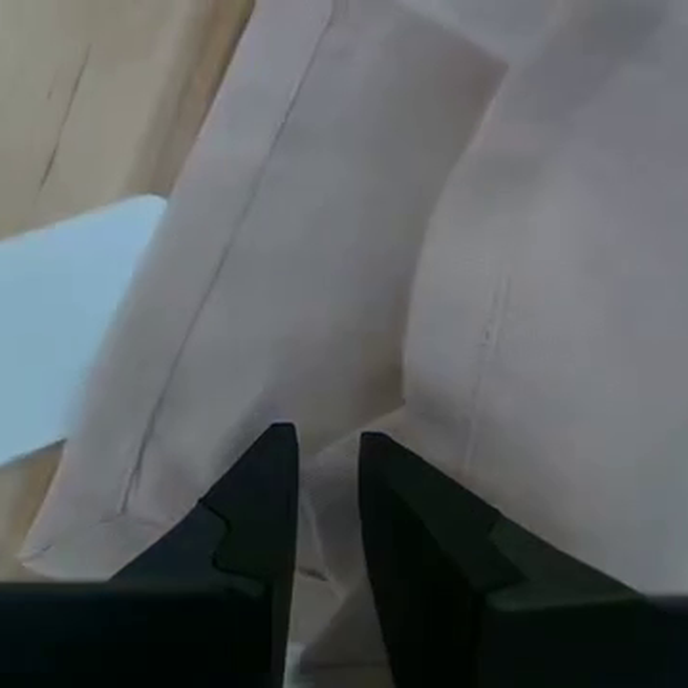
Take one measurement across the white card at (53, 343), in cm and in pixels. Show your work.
True size ≈ 3.2 cm
Endpoints: (17, 235), (74, 406)
Size in the image = √((74 - 17)² + (406 - 235)²) = 180 px
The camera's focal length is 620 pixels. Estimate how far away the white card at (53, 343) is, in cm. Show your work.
Distance from the camera = focal length × true size / size in the image = 620 × 3.2 / 180 = 11.0 cm
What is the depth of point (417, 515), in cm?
7.4
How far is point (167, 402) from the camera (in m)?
0.115
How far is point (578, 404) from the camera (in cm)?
12.6
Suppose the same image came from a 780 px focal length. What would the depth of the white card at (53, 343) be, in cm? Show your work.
Distance from the camera = focal length × true size / size in the image = 780 × 3.2 / 180 = 13.9 cm
